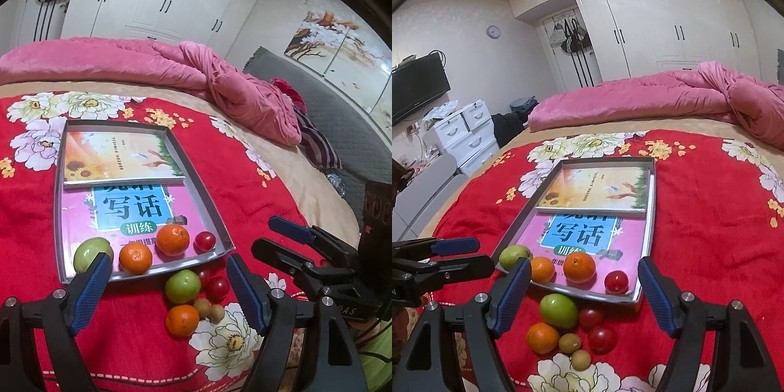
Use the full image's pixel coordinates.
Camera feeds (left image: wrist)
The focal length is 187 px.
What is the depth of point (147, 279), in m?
0.215
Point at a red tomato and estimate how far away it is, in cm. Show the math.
Pixel: (205, 240)
Edge pixels: (196, 247), (214, 235)
Size in pixels = sqrt((214 - 196)^2 + (247 - 235)^2) = 22 px
Real size: about 3.0 cm
Depth = focal length * real size / size in pixels = 187 * 3.0 / 22 = 25.5 cm
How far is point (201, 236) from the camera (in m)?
0.256
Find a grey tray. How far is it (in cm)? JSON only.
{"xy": [59, 211], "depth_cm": 21.0}
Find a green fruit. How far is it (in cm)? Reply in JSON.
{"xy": [91, 249], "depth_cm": 17.3}
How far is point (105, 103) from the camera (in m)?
0.409
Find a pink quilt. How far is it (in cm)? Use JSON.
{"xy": [144, 66], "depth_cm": 57.1}
